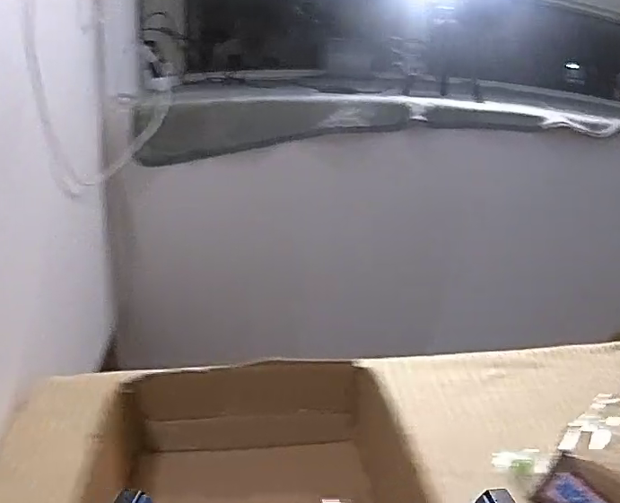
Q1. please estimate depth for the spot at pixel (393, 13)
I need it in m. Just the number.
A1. 1.495

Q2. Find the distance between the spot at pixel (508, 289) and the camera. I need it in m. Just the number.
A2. 0.965

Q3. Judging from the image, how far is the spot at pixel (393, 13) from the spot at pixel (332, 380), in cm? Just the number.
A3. 140.2

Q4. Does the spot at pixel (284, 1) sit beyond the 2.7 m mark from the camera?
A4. No.

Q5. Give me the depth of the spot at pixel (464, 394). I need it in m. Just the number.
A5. 0.424

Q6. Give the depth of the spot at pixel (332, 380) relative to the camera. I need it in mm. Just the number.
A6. 355

